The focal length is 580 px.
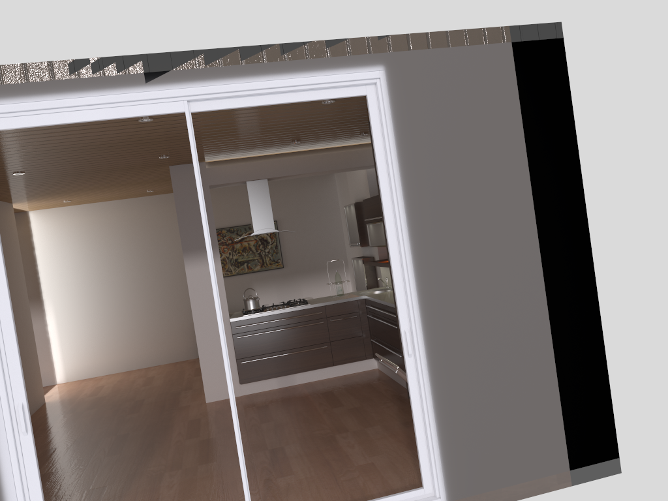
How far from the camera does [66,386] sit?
8657mm

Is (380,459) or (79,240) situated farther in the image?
(79,240)

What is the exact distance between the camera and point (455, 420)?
3483 mm

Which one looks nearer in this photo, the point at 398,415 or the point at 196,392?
the point at 398,415

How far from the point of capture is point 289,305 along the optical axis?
22.4 feet

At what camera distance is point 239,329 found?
6.54 metres

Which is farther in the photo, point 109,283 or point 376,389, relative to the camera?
point 109,283

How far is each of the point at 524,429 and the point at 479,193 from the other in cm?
149

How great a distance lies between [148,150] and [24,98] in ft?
7.76

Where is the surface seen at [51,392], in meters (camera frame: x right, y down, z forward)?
(-4.09, 2.06, 8.39)

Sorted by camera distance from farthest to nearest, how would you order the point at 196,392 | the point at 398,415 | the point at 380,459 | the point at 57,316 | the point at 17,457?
the point at 57,316
the point at 196,392
the point at 398,415
the point at 380,459
the point at 17,457

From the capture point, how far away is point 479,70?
11.5ft

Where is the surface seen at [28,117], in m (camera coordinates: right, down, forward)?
(-1.59, -0.70, 3.01)

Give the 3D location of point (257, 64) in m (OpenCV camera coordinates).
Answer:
(-0.43, -1.04, 3.23)

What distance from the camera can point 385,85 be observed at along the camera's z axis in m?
3.39

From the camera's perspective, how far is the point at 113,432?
5948mm

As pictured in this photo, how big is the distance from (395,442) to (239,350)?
8.41 feet

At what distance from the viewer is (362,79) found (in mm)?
3368

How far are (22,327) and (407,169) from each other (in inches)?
239

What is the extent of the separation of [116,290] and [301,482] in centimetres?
607

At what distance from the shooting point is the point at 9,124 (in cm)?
300

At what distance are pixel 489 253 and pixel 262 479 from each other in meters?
2.31

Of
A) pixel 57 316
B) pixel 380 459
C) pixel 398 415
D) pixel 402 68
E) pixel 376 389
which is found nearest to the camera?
pixel 402 68
